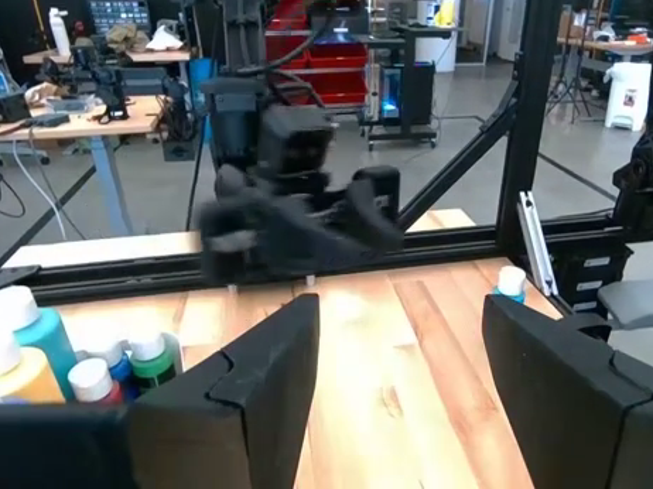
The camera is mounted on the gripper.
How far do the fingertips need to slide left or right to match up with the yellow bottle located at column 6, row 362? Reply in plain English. 24.0 centimeters to the left, roughly.
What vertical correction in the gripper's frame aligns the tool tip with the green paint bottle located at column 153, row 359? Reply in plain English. Go 17.0 centimeters down.
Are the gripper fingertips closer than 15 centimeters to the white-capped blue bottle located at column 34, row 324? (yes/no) No.
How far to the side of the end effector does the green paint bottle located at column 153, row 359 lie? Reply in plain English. Maybe 18.7 centimeters to the left.
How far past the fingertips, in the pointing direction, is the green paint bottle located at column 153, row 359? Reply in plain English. 22.7 centimeters along the approach axis.
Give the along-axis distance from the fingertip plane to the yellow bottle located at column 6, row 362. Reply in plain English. 14.9 centimeters or so.
